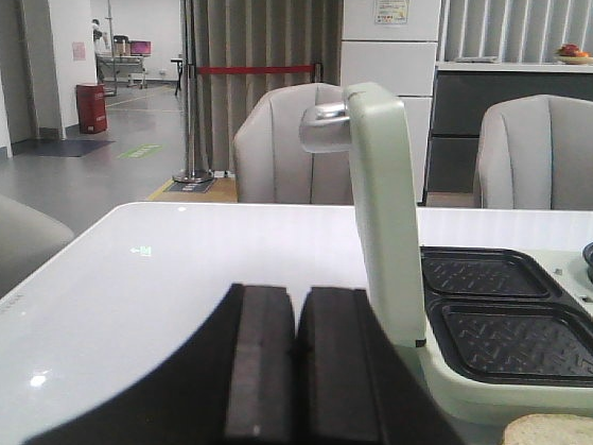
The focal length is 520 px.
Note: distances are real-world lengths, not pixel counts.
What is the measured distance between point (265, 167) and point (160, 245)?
0.895m

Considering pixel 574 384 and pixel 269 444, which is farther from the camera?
pixel 574 384

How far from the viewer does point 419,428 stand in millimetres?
74

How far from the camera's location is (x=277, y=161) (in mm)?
1645

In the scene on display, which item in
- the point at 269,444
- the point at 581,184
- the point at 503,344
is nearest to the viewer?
the point at 269,444

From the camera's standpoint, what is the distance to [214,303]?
593 millimetres

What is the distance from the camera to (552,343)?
16.50 inches

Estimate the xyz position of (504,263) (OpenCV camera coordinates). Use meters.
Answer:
(0.227, 0.045, 0.571)

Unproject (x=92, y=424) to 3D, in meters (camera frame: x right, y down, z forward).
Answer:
(-0.027, 0.027, 0.070)

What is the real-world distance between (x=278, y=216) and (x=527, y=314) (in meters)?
0.499

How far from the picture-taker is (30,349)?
0.501m

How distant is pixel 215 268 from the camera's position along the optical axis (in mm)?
685

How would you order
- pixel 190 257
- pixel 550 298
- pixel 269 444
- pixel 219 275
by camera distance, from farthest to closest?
pixel 190 257
pixel 219 275
pixel 550 298
pixel 269 444

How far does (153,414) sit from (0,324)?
1.824 feet

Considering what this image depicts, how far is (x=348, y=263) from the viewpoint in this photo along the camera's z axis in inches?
27.63

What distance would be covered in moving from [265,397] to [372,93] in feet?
0.998

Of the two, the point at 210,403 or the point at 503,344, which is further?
the point at 503,344

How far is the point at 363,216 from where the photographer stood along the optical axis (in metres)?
0.351

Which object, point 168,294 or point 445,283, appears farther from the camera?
point 168,294

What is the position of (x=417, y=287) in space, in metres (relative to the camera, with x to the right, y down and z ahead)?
(0.078, 0.041, 0.336)

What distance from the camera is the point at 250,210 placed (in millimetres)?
925

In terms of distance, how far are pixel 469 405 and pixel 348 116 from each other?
0.215 metres

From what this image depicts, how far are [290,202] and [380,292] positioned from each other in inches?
52.94
